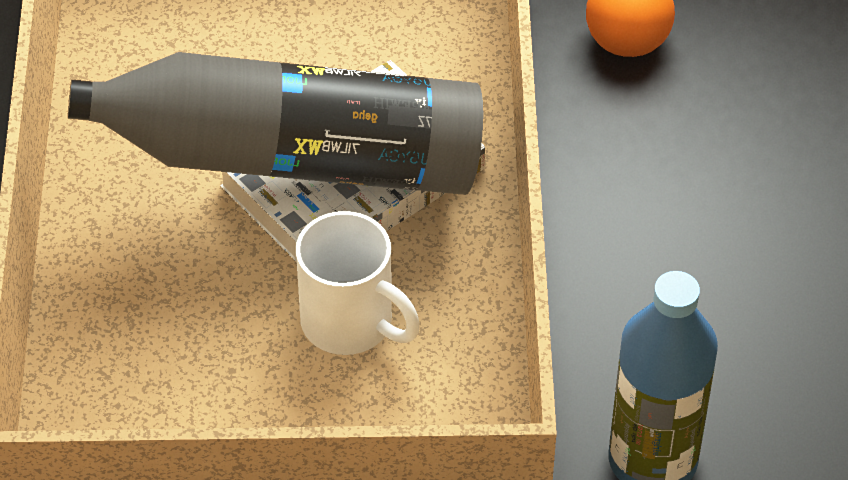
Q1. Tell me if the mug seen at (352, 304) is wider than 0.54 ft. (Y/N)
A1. N

